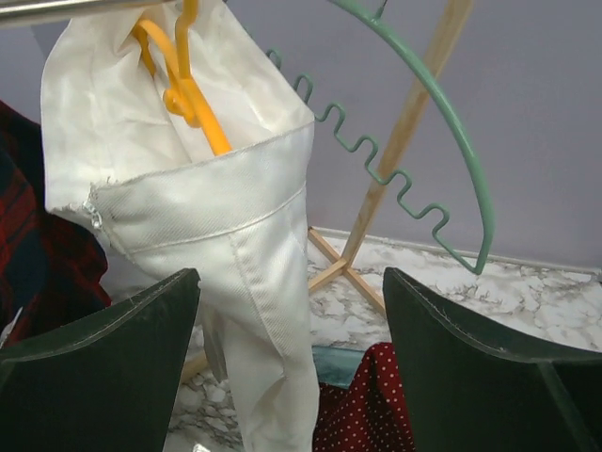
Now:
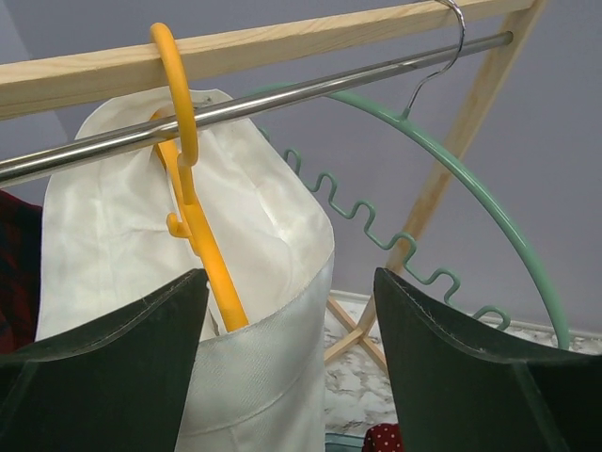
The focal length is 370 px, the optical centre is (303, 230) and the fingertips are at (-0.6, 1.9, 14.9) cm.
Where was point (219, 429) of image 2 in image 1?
[220, 235]
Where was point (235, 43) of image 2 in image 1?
out of view
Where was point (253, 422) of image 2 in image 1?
[249, 230]
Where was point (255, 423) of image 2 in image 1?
[251, 231]
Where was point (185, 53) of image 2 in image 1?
out of view
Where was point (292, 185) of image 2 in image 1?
[276, 82]
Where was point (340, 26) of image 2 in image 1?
out of view
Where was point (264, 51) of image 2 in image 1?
out of view
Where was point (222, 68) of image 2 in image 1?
out of view
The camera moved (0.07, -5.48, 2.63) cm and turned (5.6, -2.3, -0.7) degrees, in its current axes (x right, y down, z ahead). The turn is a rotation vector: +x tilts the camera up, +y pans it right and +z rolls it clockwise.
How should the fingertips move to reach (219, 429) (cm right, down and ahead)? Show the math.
Match in image 1: (220, 235)
Lens distortion: small
Corrected for the turn = (220, 235) rotated by (-5.6, 2.3, 0.7) degrees = (235, 270)
Parallax in y = 270 − 429 = -159 px
Pixels from centre = 270 − 230 = 40 px
Depth = (focal length × move down − pixels from centre × move ahead) ÷ parallax = (370 × (-5.48) − 40 × 2.63) ÷ (-159) = (-2027.6 − 105.2) ÷ (-159) = -2132.8 ÷ (-159) = 13.4 cm
Right of the camera = (x − centre x) × depth ÷ focal length = (219 − 303) × 13.4 ÷ 370 = -3.0 cm
Down from the camera = (y − centre y) × depth ÷ focal length = (429 − 230) × 13.4 ÷ 370 = 7.2 cm
From the fingertips = (right, down, depth) − fingertips = (-3.0, 7.2, 13.4) − (-0.6, 1.9, 14.9) = (-2.4, 5.3, -1.5) cm
Is that point where the fingertips would close? no
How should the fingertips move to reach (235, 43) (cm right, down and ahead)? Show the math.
Match in image 1: out of view, so can't triangulate
Depth ≈ 15.0 cm
Right of the camera = (x − centre x) × depth ÷ focal length = (235 − 303) × 15.0 ÷ 370 = -2.8 cm
Down from the camera = (y − centre y) × depth ÷ focal length = (43 − 230) × 15.0 ÷ 370 = -7.6 cm
From the fingertips = (right, down, depth) − fingertips = (-2.8, -7.6, 15.0) − (-0.6, 1.9, 14.9) = (-2.2, -9.5, 0.1) cm
Is that point where the fingertips would close? no
